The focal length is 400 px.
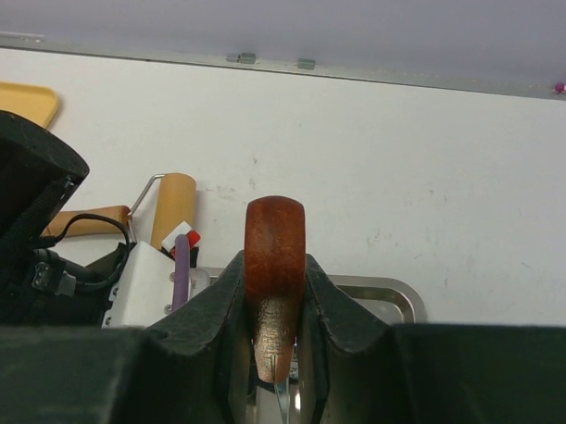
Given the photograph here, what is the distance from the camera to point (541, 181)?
1.494 ft

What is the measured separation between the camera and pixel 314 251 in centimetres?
42.9

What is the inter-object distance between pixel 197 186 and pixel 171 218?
7.5 centimetres

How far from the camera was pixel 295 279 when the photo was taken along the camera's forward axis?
0.11 meters

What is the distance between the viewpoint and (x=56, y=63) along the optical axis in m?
0.61

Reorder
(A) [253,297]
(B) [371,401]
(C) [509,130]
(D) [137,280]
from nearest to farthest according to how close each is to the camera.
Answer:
(B) [371,401] < (A) [253,297] < (D) [137,280] < (C) [509,130]

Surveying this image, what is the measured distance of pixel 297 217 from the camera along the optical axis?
11.0cm

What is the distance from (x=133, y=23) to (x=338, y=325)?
65.4 centimetres

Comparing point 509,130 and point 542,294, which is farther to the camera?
point 509,130

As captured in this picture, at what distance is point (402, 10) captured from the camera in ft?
1.64

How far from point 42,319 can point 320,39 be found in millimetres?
485

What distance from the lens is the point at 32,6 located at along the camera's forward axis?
0.62m

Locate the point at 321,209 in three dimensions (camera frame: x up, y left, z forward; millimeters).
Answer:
(3, -44, 454)

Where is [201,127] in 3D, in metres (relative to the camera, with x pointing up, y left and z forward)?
(0.111, 0.107, 0.527)

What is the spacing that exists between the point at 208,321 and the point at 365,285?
1.093 feet

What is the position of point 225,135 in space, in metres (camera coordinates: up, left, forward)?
(0.098, 0.074, 0.518)

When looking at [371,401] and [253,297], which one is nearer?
[371,401]

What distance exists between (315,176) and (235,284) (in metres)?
0.38

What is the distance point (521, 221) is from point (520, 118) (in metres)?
0.15

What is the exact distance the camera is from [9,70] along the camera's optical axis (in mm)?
607

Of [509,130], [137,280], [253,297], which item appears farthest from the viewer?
[509,130]

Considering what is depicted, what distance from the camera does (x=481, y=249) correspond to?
1.374 feet

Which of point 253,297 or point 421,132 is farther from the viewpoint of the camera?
point 421,132
